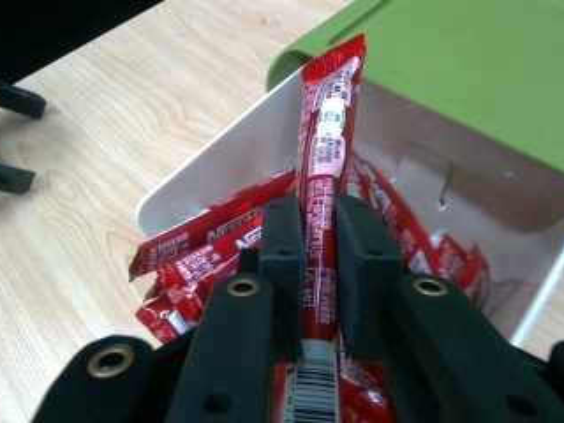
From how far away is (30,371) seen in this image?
0.765 feet

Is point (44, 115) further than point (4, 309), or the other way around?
point (44, 115)

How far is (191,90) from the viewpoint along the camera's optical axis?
370 millimetres

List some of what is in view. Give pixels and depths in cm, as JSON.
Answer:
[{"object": "green lid", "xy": [512, 71], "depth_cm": 15.9}, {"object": "white box", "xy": [203, 173], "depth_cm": 17.3}]

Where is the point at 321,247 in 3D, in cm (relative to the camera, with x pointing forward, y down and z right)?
(9.5, 0.9, 1.0)

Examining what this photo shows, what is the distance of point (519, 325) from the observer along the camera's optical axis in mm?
116

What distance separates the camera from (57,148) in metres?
0.34

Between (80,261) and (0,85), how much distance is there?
0.652 ft

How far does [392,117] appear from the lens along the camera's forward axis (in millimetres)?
202

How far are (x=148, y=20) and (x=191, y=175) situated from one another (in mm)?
377

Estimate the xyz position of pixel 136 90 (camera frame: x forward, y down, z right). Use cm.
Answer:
(37.9, -12.1, -14.5)

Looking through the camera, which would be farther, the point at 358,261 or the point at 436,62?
the point at 436,62

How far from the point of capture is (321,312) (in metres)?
0.09

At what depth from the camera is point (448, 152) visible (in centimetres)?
19.2

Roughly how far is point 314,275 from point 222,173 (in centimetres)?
10.3

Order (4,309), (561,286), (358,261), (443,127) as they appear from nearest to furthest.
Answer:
(358,261)
(443,127)
(561,286)
(4,309)

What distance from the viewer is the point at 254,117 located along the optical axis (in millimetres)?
180

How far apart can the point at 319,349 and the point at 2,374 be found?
247mm
